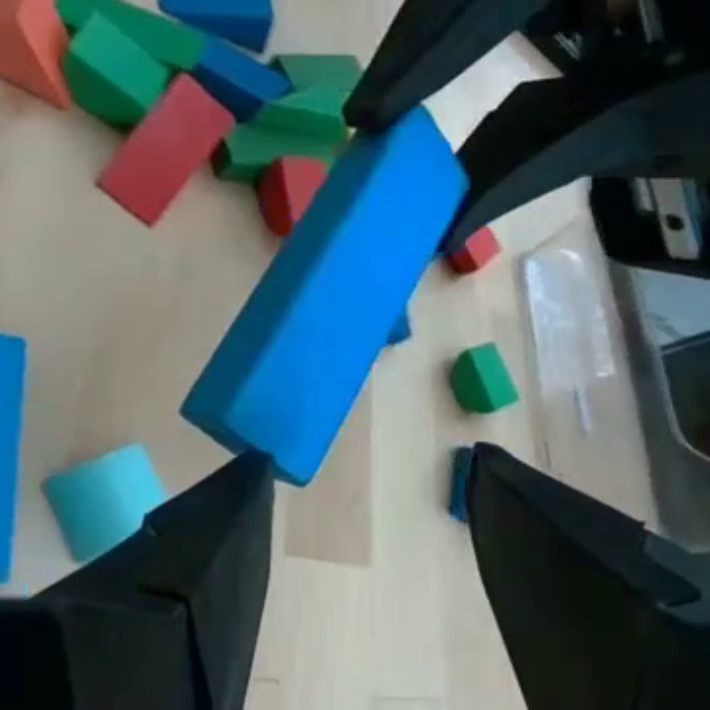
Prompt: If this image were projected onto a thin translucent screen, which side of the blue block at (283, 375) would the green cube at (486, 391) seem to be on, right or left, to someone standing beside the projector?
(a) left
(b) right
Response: b

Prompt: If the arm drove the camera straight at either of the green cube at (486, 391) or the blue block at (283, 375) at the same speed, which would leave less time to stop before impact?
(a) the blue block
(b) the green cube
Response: a

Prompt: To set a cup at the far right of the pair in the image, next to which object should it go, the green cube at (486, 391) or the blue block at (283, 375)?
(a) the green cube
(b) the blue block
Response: a

